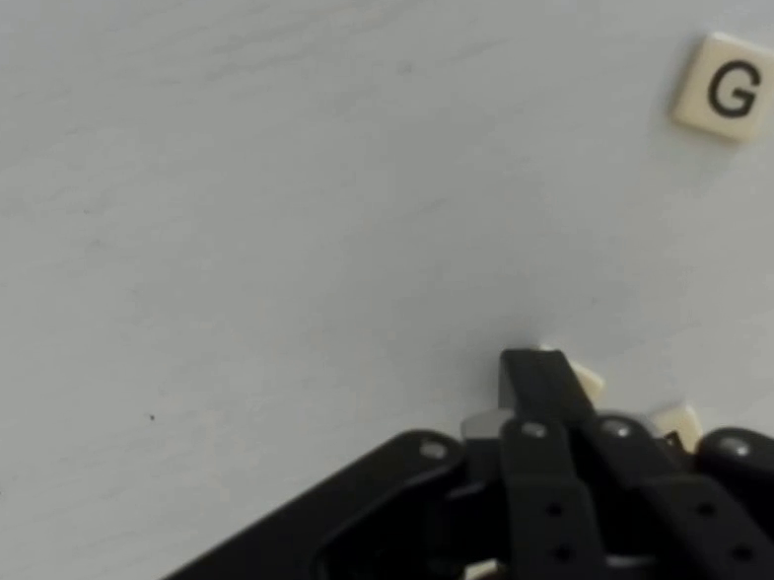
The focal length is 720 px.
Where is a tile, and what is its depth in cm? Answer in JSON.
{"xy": [725, 101], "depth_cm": 15.4}
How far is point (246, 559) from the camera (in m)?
0.094
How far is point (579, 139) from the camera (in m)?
0.159
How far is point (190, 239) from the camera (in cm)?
16.4
